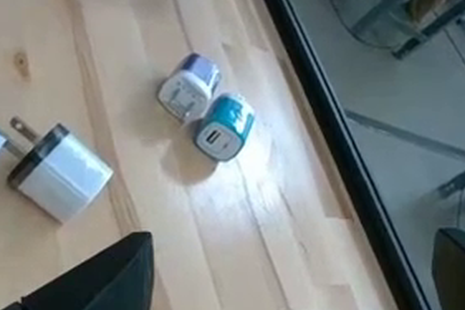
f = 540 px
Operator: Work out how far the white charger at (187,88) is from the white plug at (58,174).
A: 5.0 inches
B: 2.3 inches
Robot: A: 5.0 inches
